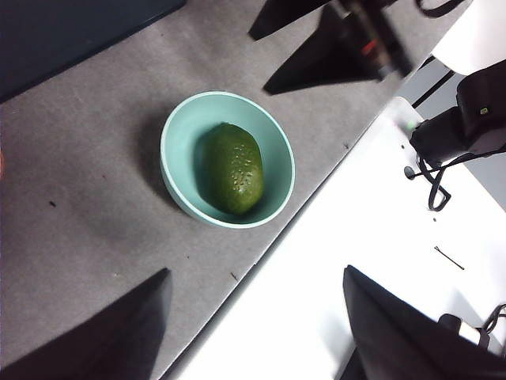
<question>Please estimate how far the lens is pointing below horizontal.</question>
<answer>approximately 58°</answer>
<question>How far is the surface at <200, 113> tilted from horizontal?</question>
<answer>approximately 74°</answer>
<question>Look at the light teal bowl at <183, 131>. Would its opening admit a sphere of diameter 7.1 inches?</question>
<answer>no</answer>
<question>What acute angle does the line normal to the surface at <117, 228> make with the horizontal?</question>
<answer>approximately 90°</answer>
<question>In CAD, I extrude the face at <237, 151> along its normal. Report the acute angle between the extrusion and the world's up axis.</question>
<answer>approximately 12°</answer>
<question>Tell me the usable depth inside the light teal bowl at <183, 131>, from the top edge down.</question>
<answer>approximately 2.2 inches</answer>
